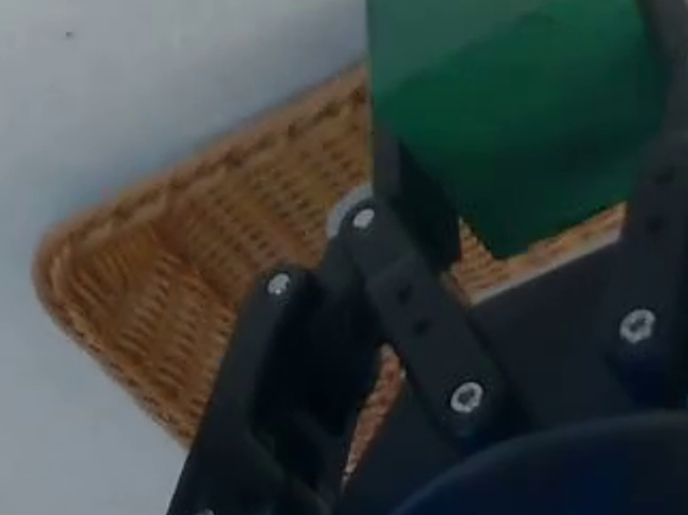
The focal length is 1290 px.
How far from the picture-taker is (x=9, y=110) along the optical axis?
19.96 inches

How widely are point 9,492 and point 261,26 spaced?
31.2 centimetres

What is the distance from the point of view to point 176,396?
51.9 cm

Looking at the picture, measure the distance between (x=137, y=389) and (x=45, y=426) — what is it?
0.455 feet

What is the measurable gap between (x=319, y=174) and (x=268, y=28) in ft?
0.196

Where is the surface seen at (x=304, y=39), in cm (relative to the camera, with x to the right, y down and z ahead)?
(-1.4, -8.0, 47.5)

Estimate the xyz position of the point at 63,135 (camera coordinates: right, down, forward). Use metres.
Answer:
(-0.110, -0.048, 0.513)

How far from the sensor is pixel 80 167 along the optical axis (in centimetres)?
52.2

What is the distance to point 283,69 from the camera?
1.590ft

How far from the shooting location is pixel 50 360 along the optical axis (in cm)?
59.7

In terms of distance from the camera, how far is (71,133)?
0.512m

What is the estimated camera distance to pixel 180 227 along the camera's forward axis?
20.51 inches

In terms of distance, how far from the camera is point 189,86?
493mm

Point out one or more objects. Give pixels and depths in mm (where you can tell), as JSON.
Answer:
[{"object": "basket", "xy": [186, 270], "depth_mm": 533}, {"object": "green block", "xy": [511, 88]}]
